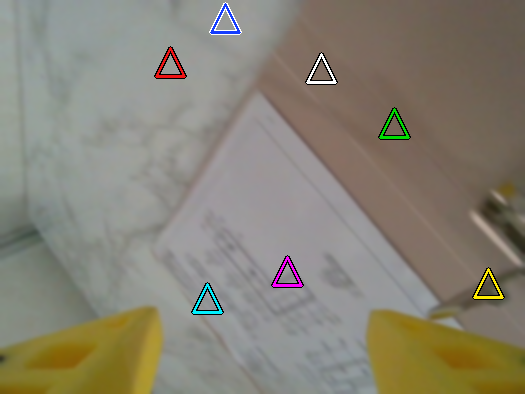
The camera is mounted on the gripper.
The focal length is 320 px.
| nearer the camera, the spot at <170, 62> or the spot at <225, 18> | The spot at <225, 18>. |
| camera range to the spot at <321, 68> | 0.139 m. |
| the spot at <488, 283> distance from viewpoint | 0.132 m. |
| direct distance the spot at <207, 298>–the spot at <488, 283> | 0.220 m. |
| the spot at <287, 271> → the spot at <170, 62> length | 0.149 m. |
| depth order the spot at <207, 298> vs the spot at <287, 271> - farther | The spot at <207, 298>. |
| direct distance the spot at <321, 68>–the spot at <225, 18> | 0.058 m. |
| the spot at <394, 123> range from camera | 0.129 m. |
